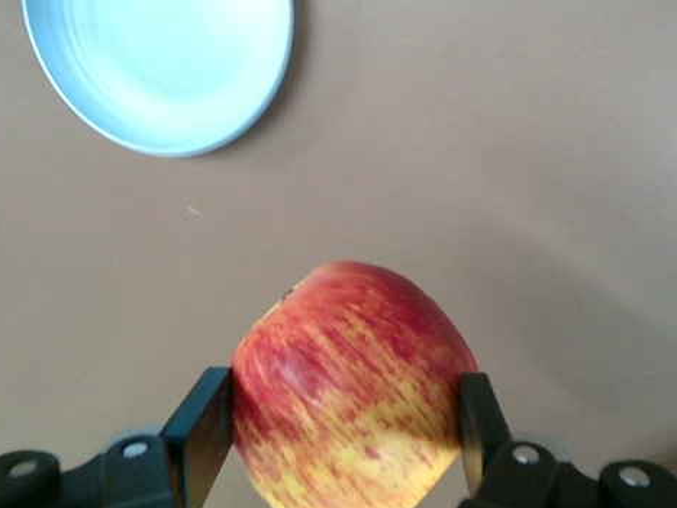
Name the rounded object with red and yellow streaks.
It is an apple.
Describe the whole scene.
A black gripper holds a red and yellow apple between its two fingers above a plain greyish-beige surface. A light blue round dish sits at the upper left, partly cut off by the edge of the photo.
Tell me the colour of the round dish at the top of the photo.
The dish is light blue.
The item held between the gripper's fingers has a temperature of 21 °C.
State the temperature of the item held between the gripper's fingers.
21 °C
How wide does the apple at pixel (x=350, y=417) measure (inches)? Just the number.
2.6
